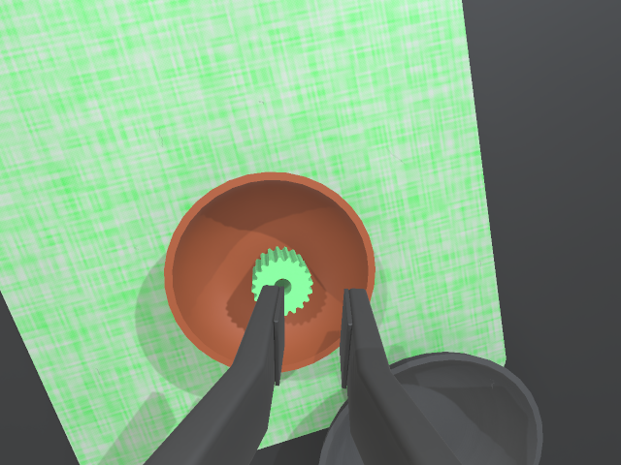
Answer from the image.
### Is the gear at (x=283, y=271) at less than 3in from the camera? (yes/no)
No

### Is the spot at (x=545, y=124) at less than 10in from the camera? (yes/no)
Yes

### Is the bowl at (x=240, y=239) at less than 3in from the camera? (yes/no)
No

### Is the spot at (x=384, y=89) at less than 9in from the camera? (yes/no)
Yes

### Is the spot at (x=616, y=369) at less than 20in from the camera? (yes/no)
Yes

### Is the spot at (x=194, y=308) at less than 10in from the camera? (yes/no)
Yes

